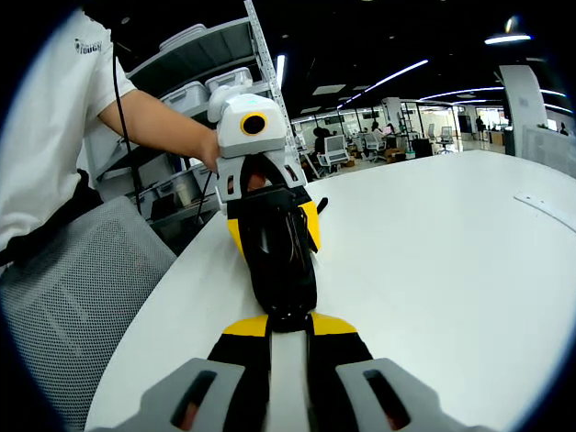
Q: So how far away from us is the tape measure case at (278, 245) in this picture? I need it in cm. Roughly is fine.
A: The camera is 12 cm from the tape measure case at (278, 245).
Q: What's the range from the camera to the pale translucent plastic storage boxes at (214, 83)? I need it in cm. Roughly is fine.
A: Its depth is about 98 cm.
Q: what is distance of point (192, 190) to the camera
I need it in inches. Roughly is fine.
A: That's 50 in.
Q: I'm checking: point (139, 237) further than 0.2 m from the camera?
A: Yes.
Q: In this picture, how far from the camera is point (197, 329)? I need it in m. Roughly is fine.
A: That's 0.13 m.
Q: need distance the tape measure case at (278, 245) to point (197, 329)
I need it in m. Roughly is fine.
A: They're about 0.11 m apart.
